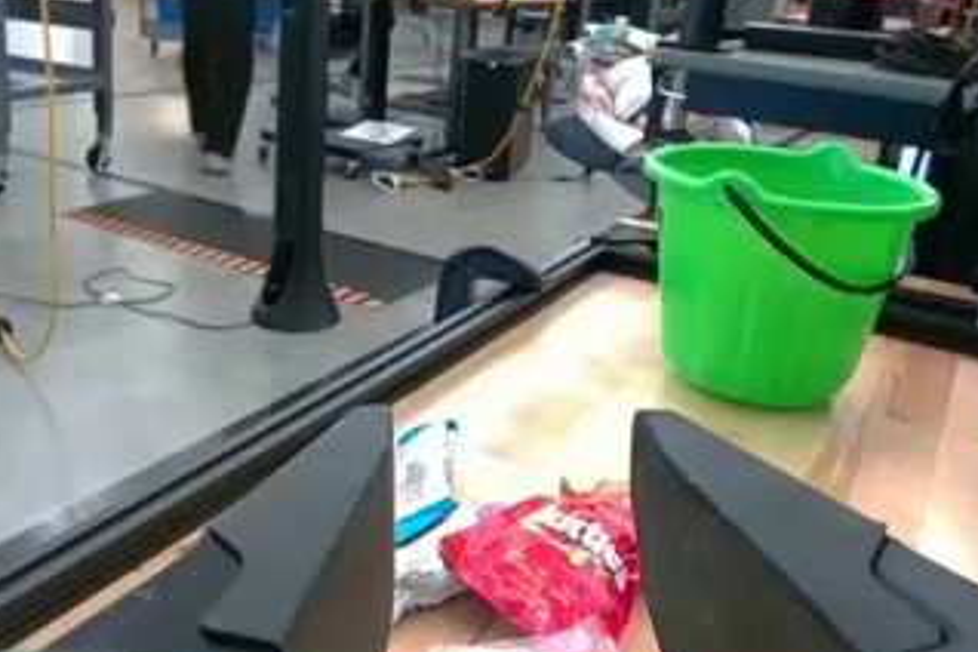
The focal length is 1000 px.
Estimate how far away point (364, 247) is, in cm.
370.5
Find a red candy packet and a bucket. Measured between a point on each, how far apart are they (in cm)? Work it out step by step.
Red candy packet: pixel (545, 558), depth ≈ 38.2 cm
Bucket: pixel (782, 219), depth ≈ 51.9 cm
Difference in the image plane ≈ 19.6 cm
Depth difference = 51.9 − 38.2 = 13.7 cm
Straight-line distance = √(difference in the image plane² + depth difference²) = √(19.6² + 13.7²) = 23.9 cm
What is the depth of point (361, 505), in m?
0.080
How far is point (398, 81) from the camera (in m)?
5.649
